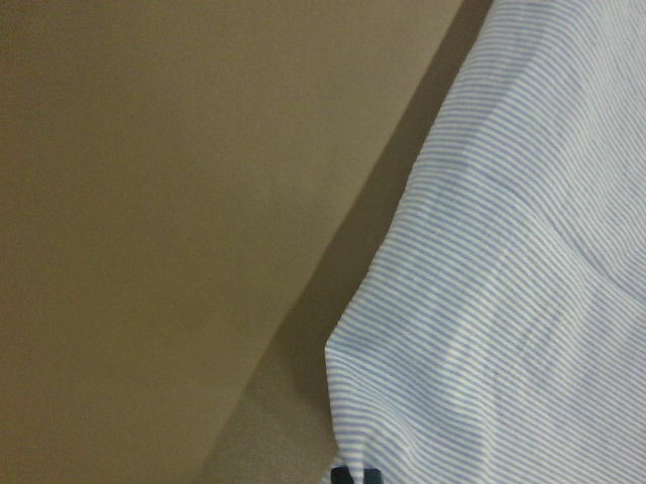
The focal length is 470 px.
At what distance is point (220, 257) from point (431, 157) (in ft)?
0.283

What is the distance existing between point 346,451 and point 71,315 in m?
0.104

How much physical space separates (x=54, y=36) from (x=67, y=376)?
0.114 m

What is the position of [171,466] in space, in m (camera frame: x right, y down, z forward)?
(-0.056, 0.081, 0.171)

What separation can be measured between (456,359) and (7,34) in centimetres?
18.7

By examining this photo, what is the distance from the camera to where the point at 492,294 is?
175 millimetres

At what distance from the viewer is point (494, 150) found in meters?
0.171

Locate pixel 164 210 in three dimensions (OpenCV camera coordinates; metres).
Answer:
(-0.056, -0.012, 0.166)

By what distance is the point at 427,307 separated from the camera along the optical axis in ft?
0.542

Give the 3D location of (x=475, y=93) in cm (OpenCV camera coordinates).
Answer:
(5.7, -5.7, 17.6)

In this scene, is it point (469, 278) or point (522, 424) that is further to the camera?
point (522, 424)

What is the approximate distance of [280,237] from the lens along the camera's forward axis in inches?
6.97

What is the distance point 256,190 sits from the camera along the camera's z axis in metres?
0.174

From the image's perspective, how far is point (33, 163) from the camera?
15.4 cm

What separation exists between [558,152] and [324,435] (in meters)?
0.144

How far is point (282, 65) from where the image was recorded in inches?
6.85

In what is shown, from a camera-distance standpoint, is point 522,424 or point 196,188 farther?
point 522,424

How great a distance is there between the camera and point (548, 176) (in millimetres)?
181

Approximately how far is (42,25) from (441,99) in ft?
0.478

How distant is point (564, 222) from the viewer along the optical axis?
189mm
